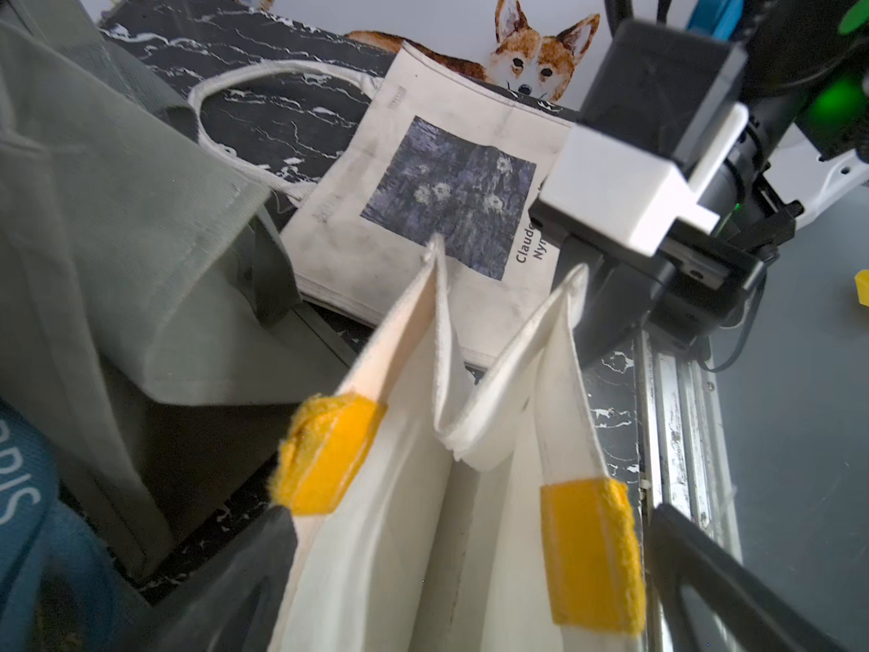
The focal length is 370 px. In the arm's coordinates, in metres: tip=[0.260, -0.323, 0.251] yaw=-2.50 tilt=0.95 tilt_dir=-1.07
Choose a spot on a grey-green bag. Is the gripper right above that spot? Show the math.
Grey-green bag: at (135, 331)
Going straight down, the gripper lands at: (419, 519)
Offset right in the image ≈ -0.119 m
Offset up in the image ≈ 0.059 m
Image right, in the arm's axes = (cos(yaw), sin(yaw)) = (cos(-2.50), sin(-2.50)) = (-0.801, -0.598)
Image up, in the arm's axes = (-sin(yaw), cos(yaw)) = (0.598, -0.801)
Move = offset right * image right + offset up * image up = -0.119 * (-0.801, -0.598) + 0.059 * (0.598, -0.801) = (0.131, 0.024) m
Target = tip + move = (0.260, -0.323) + (0.131, 0.024) = (0.391, -0.299) m
Distance to move = sqrt(0.131^2 + 0.024^2) = 0.133 m
Lined up (within 0.02 m)? 0.133 >= 0.02, so no
